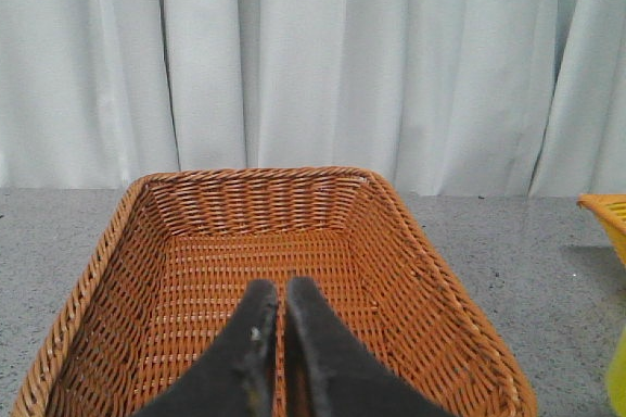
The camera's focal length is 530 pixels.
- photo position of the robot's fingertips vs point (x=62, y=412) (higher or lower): higher
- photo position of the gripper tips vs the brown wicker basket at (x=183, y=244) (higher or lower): lower
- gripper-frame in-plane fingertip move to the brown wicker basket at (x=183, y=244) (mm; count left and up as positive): (84, -150)
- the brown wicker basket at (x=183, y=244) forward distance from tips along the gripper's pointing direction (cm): 35.2
